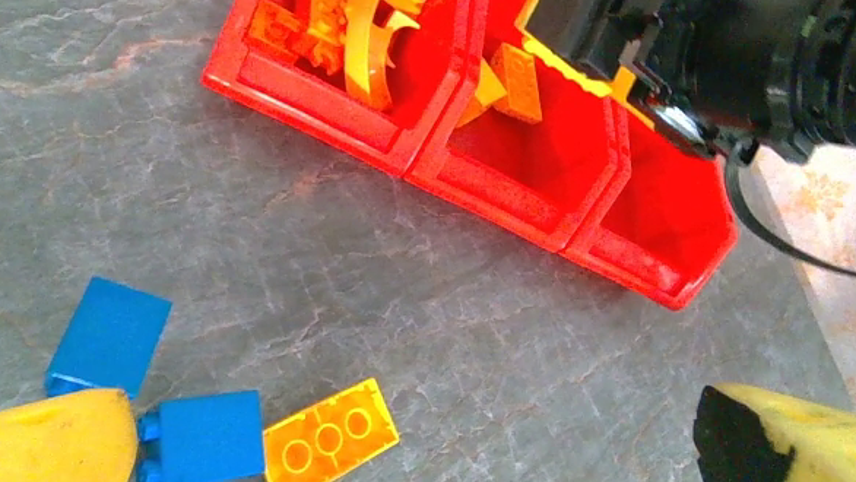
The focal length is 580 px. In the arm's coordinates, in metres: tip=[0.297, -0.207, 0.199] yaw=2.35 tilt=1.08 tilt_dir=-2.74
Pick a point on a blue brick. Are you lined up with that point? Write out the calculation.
Blue brick: pixel (116, 324)
Going straight down, the gripper lands at: (174, 476)
Gap right in the picture ≈ -0.031 m
Gap up in the picture ≈ 0.051 m
Picture right, in the arm's axes = (cos(yaw), sin(yaw)) = (cos(2.35), sin(2.35)) = (-0.703, 0.711)
Picture up, in the arm's axes = (-sin(yaw), cos(yaw)) = (-0.711, -0.703)
Move = gap right · picture right + gap up · picture up = -0.031 · (-0.703, 0.711) + 0.051 · (-0.711, -0.703) = (-0.014, -0.058) m
New position = tip + move = (0.297, -0.207) + (-0.014, -0.058) = (0.283, -0.265) m
Length of the move = √((-0.014)² + (-0.058)²) = 0.060 m
Lined up (within 0.02 m)? 0.060 ≥ 0.02, so no
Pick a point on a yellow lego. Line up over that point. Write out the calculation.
Yellow lego: pixel (325, 441)
Going straight down, the gripper lands at: (174, 476)
Gap right in the picture ≈ 0.064 m
Gap up in the picture ≈ 0.017 m
Picture right, in the arm's axes = (cos(yaw), sin(yaw)) = (cos(2.35), sin(2.35)) = (-0.703, 0.711)
Picture up, in the arm's axes = (-sin(yaw), cos(yaw)) = (-0.711, -0.703)
Move = gap right · picture right + gap up · picture up = 0.064 · (-0.703, 0.711) + 0.017 · (-0.711, -0.703) = (-0.057, 0.034) m
New position = tip + move = (0.297, -0.207) + (-0.057, 0.034) = (0.240, -0.173) m
Length of the move = √((-0.057)² + 0.034²) = 0.066 m
Lined up to begin with (within 0.02 m)? 0.066 ≥ 0.02, so no
